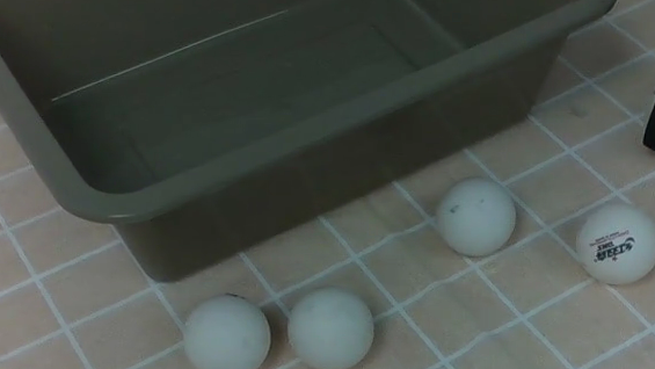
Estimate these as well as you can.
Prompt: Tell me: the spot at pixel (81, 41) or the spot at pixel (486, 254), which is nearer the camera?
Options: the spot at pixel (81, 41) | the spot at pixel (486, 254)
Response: the spot at pixel (486, 254)

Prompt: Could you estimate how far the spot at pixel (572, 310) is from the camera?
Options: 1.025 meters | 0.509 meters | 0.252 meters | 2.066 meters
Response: 0.509 meters

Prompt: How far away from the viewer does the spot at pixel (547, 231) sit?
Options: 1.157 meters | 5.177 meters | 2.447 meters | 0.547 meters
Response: 0.547 meters

